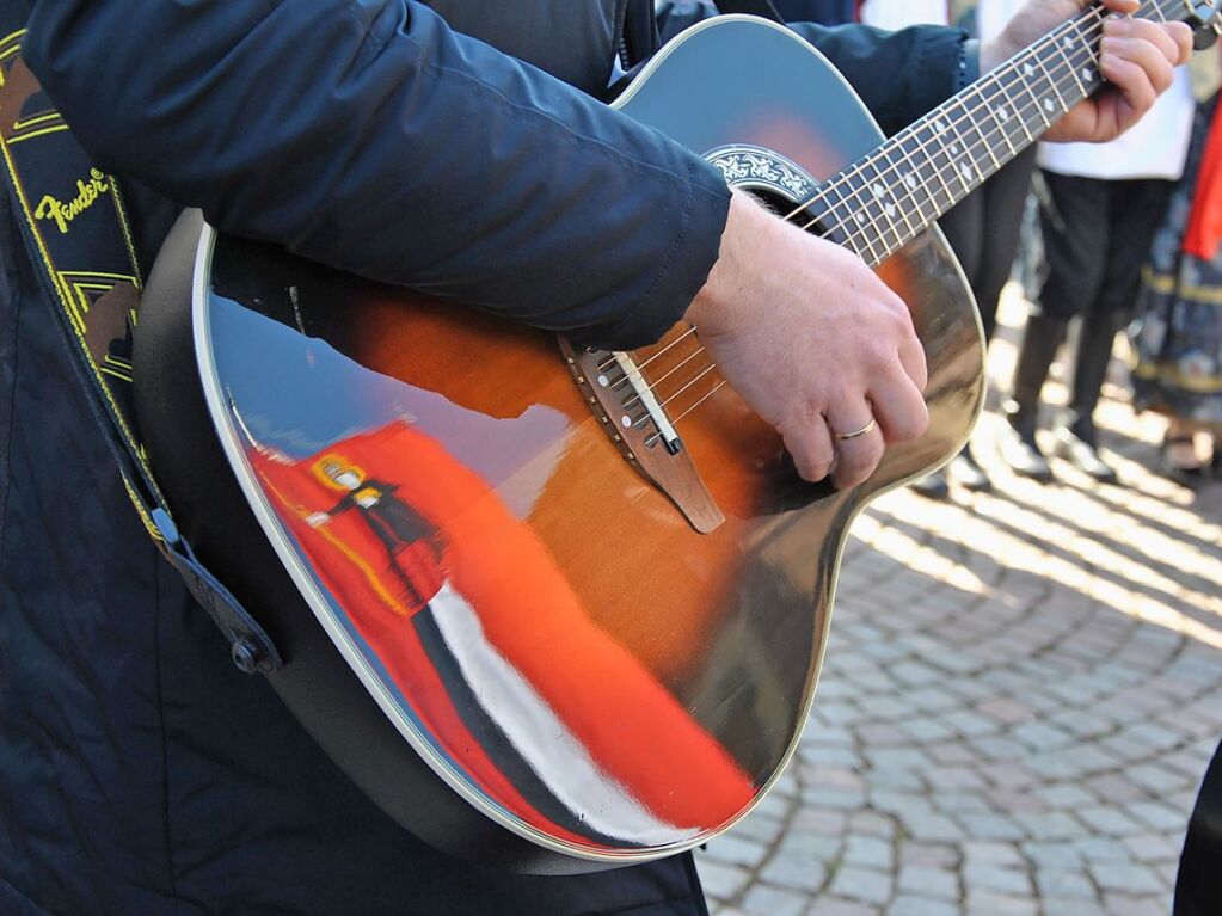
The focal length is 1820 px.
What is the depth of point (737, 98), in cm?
131.1
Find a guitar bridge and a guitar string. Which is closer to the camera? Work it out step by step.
Guitar bridge: pixel (642, 429), depth ≈ 120.5 cm
Guitar string: pixel (932, 160), depth ≈ 140.5 cm
Depths: 120.5 < 140.5
Answer: guitar bridge
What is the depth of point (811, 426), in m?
1.179
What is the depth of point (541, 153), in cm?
103.5
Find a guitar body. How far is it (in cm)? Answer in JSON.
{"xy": [527, 512], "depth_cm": 113.2}
